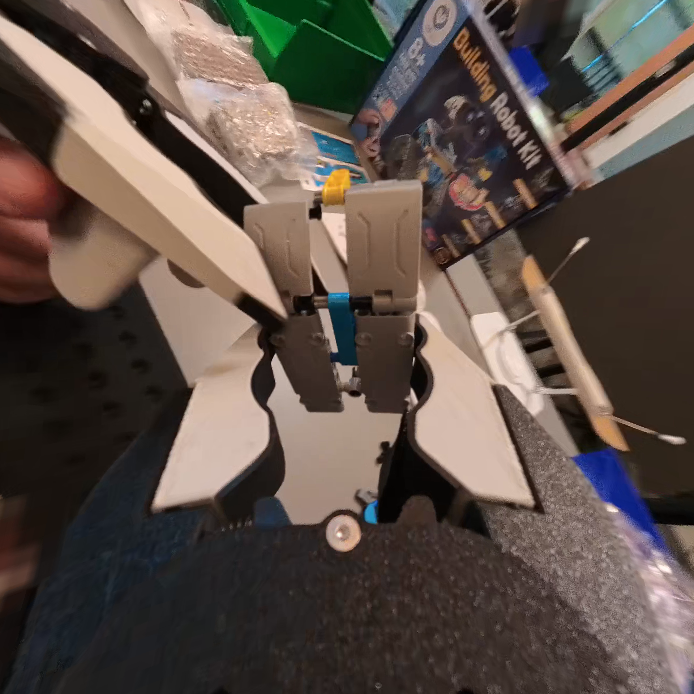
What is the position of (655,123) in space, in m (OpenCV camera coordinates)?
(2.622, -1.895, 2.472)

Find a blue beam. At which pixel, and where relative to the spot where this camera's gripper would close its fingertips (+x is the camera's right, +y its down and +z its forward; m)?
(343, 330), offset (0.000, 0.008, -0.032)

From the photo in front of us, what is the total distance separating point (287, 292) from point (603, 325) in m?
0.510

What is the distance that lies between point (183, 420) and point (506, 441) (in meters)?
0.084

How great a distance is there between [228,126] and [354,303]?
1.023ft

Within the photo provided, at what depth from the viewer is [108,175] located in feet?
0.229

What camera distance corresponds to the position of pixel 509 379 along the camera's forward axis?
0.573 meters

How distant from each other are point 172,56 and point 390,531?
1.572ft

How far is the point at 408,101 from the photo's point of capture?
45.9 cm

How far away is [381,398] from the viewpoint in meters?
0.135

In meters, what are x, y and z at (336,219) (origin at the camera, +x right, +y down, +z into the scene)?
(-0.015, -0.184, 0.421)

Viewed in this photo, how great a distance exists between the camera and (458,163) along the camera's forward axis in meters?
0.459

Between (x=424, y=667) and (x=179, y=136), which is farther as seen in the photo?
(x=179, y=136)

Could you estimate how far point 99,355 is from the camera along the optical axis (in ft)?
0.617

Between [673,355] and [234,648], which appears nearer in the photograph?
[234,648]

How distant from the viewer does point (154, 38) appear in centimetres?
31.2

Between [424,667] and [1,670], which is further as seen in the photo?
[1,670]

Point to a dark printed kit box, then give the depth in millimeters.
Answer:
(465, 142), 440 millimeters

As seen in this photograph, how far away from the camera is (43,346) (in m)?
0.173
